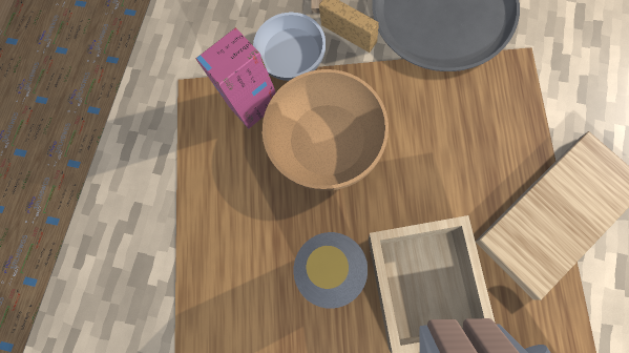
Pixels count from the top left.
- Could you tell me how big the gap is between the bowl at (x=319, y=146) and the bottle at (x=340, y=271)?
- 1.9 in.
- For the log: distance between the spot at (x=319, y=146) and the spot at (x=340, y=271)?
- 7.6 in.
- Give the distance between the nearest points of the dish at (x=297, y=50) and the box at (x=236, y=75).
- 0.3 in.
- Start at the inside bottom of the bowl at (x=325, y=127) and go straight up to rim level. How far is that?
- 1.5 in.
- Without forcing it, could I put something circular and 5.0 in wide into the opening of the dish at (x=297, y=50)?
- No.
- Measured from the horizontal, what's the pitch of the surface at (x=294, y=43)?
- 0 deg.
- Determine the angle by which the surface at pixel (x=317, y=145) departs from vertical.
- 90 deg.
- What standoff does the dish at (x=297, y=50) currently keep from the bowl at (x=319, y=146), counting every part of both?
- 0.4 in.
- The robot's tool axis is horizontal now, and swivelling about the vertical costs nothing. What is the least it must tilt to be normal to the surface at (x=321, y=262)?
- 90 deg.
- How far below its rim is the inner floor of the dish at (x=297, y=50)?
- 0.7 in.
